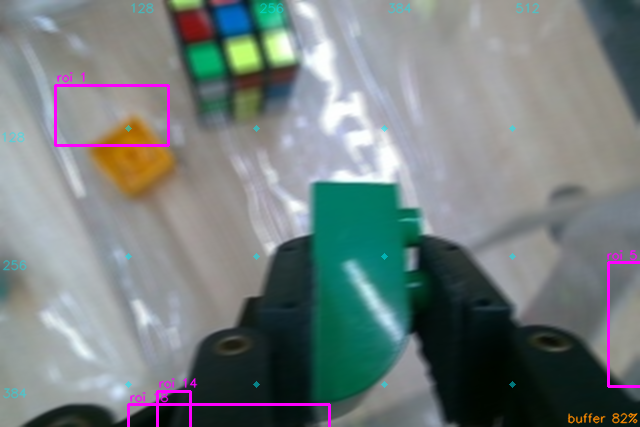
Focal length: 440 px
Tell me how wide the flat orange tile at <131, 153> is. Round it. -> ~3cm
